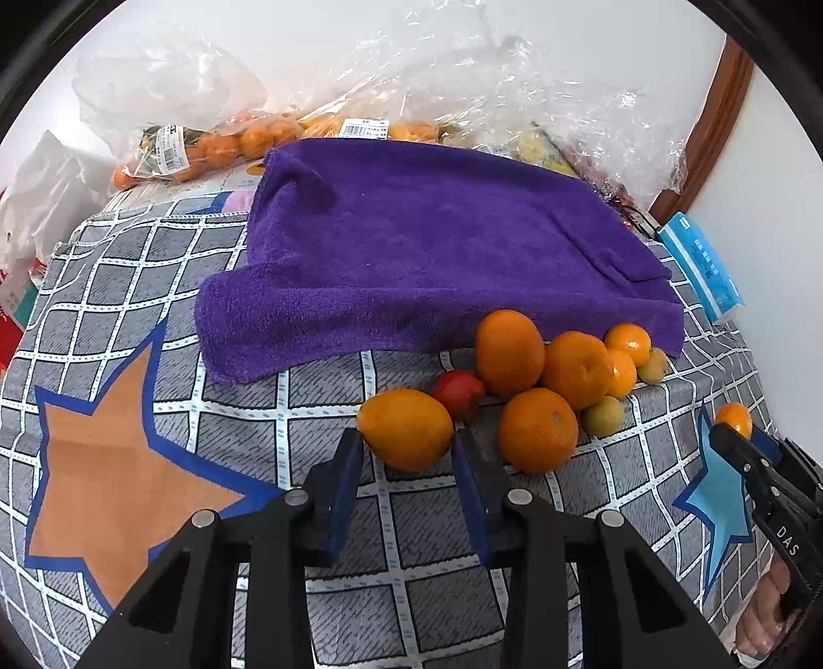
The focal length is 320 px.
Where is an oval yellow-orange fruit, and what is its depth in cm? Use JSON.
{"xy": [404, 422], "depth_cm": 10.7}
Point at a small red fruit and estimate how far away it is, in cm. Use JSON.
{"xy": [458, 394], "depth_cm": 14.0}
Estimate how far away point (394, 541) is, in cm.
11.3
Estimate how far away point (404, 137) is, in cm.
27.5
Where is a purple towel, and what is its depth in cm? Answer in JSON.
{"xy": [437, 258], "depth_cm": 21.0}
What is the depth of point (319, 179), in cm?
20.7
